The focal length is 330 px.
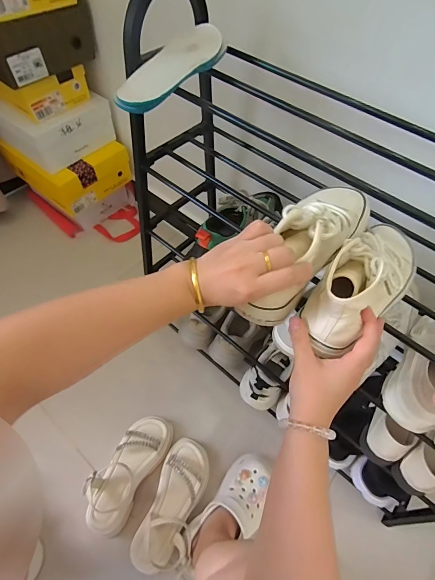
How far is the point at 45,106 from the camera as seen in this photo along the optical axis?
0.875m

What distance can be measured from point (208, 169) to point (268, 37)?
0.271 metres

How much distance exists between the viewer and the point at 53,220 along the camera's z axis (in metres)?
1.152

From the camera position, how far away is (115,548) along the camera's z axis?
0.708 metres

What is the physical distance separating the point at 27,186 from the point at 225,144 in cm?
87.2

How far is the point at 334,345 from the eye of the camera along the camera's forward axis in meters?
0.353

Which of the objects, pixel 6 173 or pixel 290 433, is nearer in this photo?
pixel 290 433

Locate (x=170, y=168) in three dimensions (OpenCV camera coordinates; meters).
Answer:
(-0.102, -0.263, 0.709)

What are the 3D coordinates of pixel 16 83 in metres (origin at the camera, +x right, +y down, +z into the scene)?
(-0.477, -0.491, 0.773)

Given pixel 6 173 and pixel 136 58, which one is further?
pixel 6 173

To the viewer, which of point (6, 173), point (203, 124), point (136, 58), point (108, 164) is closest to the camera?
point (136, 58)

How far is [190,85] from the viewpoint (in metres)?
0.593

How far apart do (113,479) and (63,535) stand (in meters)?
0.170

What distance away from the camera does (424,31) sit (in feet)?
2.366

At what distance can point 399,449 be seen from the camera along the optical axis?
566mm

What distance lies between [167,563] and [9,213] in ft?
3.725

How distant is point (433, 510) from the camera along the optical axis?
1.898 feet

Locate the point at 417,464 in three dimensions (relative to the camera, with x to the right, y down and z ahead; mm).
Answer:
(337, 294, 550)

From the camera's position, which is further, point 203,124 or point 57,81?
point 57,81

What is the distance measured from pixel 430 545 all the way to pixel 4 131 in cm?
153.7

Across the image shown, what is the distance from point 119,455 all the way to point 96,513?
10.9cm

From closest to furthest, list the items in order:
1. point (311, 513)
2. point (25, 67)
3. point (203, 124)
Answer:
1. point (311, 513)
2. point (203, 124)
3. point (25, 67)

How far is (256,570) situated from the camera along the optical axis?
0.902 feet
